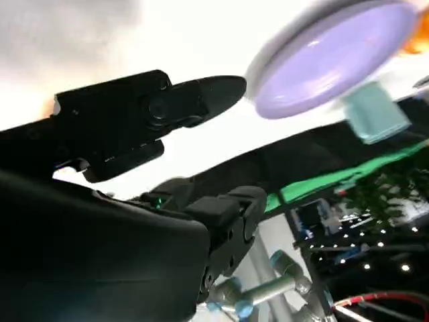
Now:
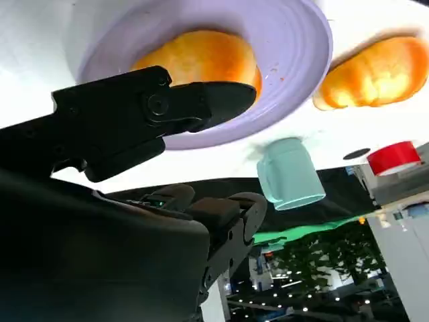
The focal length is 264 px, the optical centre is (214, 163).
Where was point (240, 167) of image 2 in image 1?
[324, 116]
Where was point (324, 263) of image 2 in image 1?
[394, 196]
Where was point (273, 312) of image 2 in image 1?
[347, 251]
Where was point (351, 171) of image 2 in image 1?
[420, 96]
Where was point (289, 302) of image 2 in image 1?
[363, 240]
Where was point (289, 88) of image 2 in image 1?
[377, 50]
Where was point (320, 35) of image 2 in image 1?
[407, 12]
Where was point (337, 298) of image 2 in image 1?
[414, 228]
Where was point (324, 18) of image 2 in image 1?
[412, 4]
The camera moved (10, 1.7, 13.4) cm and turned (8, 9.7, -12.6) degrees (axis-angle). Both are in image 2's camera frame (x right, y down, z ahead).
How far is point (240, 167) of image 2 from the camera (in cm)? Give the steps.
Same point in image 1: (324, 116)
Lens distortion: small
With the camera's turn undone = (324, 116) rotated by (-8, -9.7, 12.6) degrees = (277, 173)
Disparity in x = 277 − 240 = 37 px
Pixels from centre = 277 − 214 = 63 px
Depth = (focal length × move right − pixels from centre × move ahead) / disparity = (264 × 10 − 63 × 13.4) / 37 = (2640 − 844.2) / 37 = 1795.8 / 37 = 48.5 cm
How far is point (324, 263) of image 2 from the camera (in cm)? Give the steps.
Same point in image 1: (394, 196)
Lens distortion: small
With the camera's turn undone = (394, 196) rotated by (-8, -9.7, 12.6) degrees = (326, 261)
Disparity in x = 326 − 324 = 2 px, too small to triangulate
Estimated depth ≈ 382.0 cm
